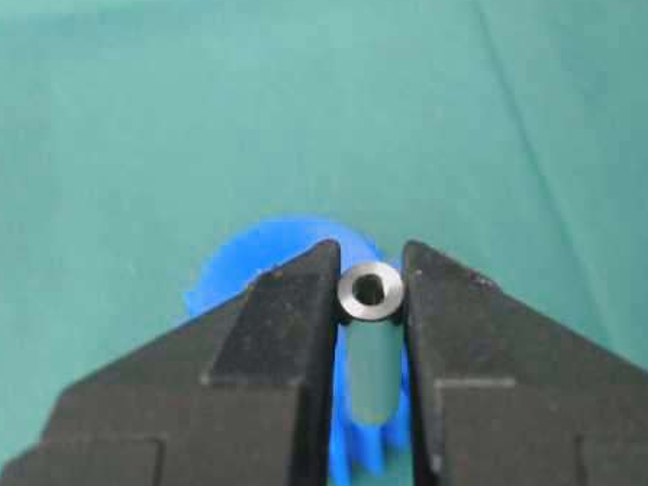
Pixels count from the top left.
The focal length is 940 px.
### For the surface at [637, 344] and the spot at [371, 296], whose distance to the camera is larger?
surface at [637, 344]

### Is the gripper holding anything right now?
Yes, it has a small silver metal ring-shaped part with a hole in it between its fingertips.

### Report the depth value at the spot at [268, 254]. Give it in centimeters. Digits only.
24.0

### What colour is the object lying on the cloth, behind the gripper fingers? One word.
Blue

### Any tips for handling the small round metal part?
Grip it gently by its sides and keep the hole clear.

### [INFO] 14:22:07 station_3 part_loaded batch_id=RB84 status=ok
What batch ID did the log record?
The log recorded batch ID RB84.

